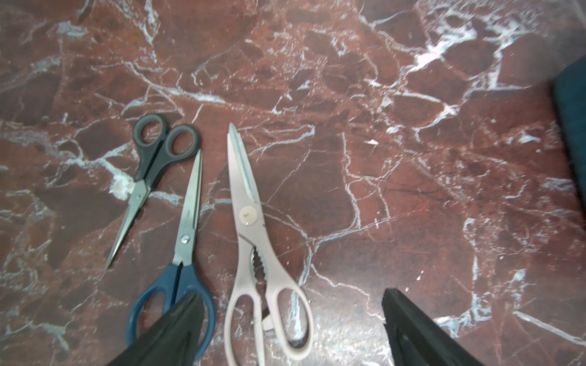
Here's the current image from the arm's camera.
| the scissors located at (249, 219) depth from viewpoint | 185 millimeters |
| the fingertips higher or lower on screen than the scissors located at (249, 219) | lower |
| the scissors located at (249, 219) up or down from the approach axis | down |
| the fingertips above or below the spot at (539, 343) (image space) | above |
